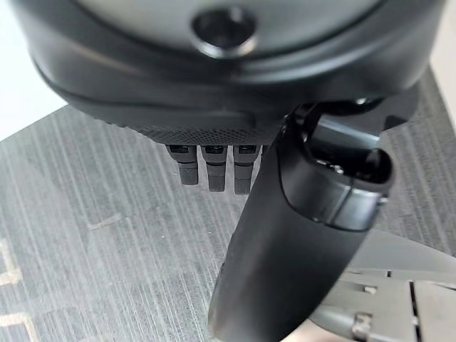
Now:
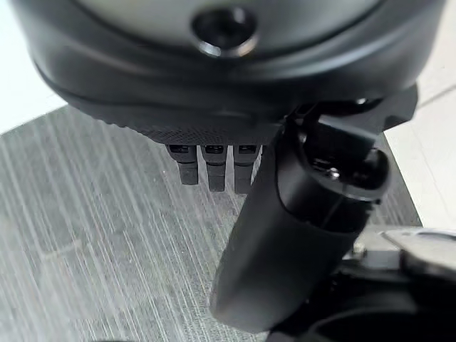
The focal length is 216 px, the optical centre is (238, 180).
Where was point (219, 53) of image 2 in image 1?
moved
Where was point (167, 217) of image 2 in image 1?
[196, 198]
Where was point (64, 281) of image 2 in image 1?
[107, 249]
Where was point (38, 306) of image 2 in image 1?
[86, 269]
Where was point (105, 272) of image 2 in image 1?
[141, 244]
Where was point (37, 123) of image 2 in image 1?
hidden
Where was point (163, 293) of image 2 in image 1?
[191, 269]
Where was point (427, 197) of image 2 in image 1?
out of view
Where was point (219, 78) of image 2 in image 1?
on the gripper
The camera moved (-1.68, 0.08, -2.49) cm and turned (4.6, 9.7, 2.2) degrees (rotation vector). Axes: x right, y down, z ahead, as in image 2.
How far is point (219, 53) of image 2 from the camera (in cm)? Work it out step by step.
Match in image 1: it moved, so can't triangulate
Estimated depth ≈ 5.0 cm
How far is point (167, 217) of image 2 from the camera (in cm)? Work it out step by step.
Match in image 1: (196, 198)
Lens distortion: small
Corrected for the turn = (196, 198) rotated by (-4.6, -9.7, -2.2) degrees = (157, 219)
Parallax in x = 157 − 167 = -10 px
Pixels from centre = 157 − 238 = -81 px
Depth = (focal length × move right − pixels from centre × move ahead) ÷ parallax = (216 × (-1.68) − (-81) × (-2.49)) ÷ (-10) = (-362.88 − 201.69) ÷ (-10) = -564.57 ÷ (-10) = 56.5 cm
